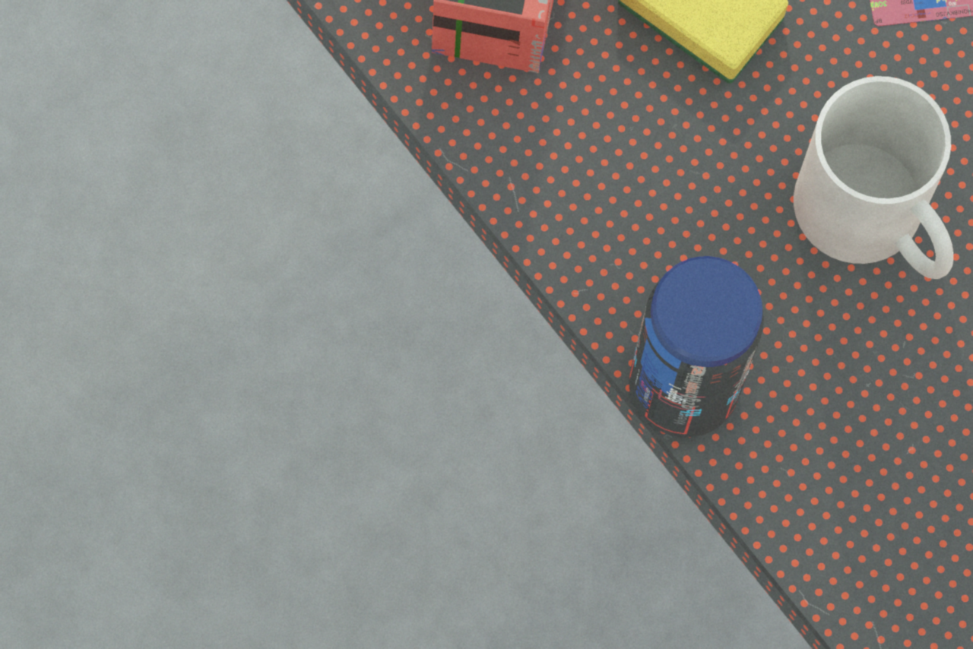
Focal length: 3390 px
how far away is the mug at <877, 161> from the camera in this shot
Tell me briefly.
=> About 2.02 m from the camera.
The jar at <695, 346>: more than 0.75 m from the lens or not?
=> Yes.
Estimate the camera's range to point <822, 217>. Tell me briefly.
=> 1.96 m from the camera.
Identify whichever of point <762, 25> and point <128, 160> lies farther from the camera. Tell me briefly.
=> I'd go with point <128, 160>.
